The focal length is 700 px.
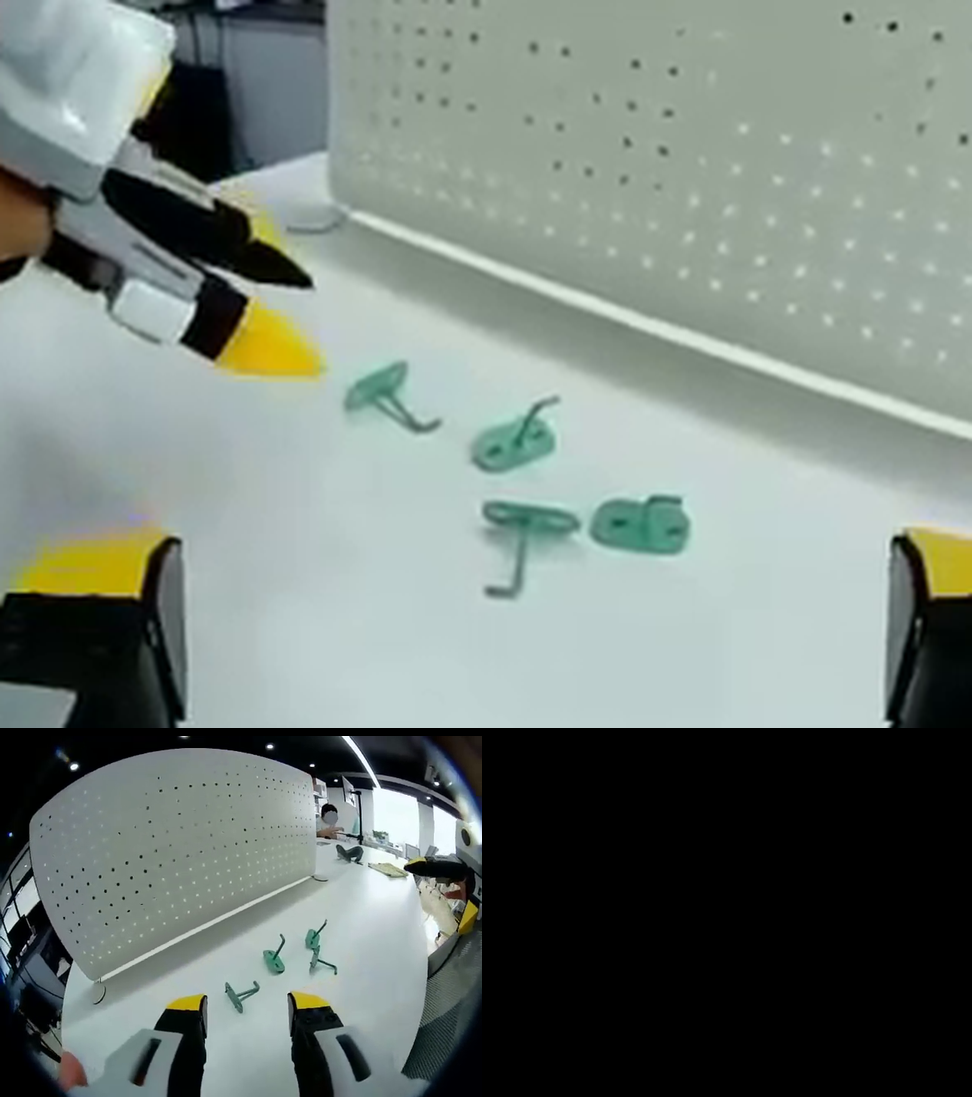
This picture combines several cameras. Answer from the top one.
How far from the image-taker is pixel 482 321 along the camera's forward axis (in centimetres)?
48.2

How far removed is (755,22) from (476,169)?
24.1 centimetres

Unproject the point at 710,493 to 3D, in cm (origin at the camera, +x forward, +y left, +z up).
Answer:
(34.2, -11.3, -6.9)

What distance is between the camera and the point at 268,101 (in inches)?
88.66

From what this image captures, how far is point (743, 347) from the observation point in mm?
440

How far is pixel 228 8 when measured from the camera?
238.1cm

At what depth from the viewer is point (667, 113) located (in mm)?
399

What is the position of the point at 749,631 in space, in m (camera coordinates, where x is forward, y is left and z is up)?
(0.268, -0.108, -0.119)

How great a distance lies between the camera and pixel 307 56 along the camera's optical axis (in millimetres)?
2089

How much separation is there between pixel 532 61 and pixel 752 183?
17.2 cm

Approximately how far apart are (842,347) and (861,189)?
103 mm

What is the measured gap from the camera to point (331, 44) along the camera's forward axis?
0.55m

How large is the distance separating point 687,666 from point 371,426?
0.21 metres

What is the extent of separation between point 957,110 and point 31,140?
428 mm

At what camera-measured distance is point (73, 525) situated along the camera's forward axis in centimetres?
29.4

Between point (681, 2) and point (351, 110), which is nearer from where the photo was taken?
point (681, 2)

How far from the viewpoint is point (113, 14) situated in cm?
20.3

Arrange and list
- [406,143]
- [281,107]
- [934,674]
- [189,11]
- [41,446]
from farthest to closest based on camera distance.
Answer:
[189,11], [281,107], [406,143], [41,446], [934,674]

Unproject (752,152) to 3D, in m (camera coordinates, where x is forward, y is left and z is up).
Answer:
(0.376, -0.158, 0.121)

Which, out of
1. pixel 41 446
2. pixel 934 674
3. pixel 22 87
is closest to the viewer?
pixel 934 674

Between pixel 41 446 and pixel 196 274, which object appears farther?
pixel 41 446

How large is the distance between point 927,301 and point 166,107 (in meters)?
2.51

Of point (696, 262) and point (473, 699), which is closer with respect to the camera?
point (473, 699)
